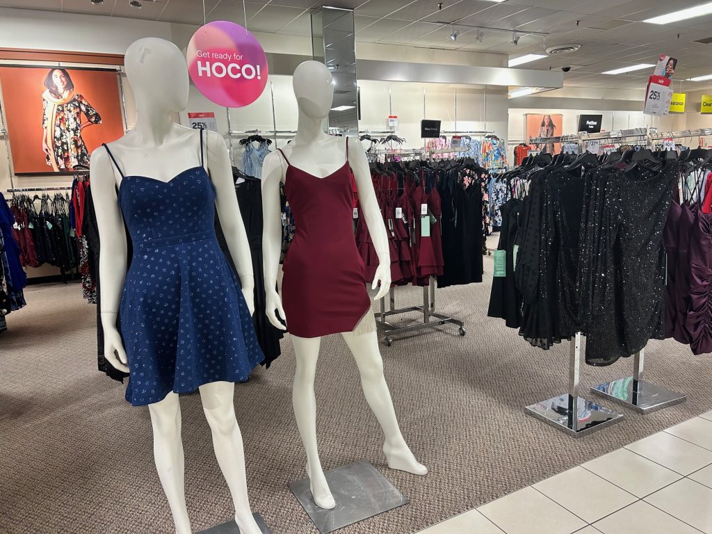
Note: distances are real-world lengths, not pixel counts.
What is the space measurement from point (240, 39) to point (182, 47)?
426 centimetres

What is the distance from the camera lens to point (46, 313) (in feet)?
19.0

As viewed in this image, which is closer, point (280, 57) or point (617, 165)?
point (617, 165)

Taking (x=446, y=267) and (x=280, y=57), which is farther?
(x=280, y=57)

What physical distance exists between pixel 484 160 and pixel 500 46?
6.88 ft

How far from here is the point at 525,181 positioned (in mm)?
2660

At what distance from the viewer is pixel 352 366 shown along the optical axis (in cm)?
378

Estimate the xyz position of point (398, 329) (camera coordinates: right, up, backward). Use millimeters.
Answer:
(360, -532, -4297)

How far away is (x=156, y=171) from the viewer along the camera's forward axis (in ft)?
4.91

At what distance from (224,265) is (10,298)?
4.12 metres

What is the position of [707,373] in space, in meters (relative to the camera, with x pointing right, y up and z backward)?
(2.33, -0.71, -3.34)

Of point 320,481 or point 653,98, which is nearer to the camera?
point 320,481

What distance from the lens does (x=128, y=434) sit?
2898 millimetres

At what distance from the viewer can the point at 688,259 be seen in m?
2.59

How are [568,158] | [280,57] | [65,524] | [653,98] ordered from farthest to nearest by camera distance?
1. [280,57]
2. [653,98]
3. [568,158]
4. [65,524]

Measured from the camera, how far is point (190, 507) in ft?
7.21

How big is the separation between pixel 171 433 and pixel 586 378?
2.75 meters

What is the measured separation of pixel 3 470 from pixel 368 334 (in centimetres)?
208

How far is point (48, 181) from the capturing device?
740cm

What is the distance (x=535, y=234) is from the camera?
7.98 ft

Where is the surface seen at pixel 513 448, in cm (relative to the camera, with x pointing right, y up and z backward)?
(80, -92, -254)

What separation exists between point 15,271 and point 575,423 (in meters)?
4.80

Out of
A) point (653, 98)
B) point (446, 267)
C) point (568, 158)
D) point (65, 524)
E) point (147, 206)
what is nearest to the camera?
point (147, 206)
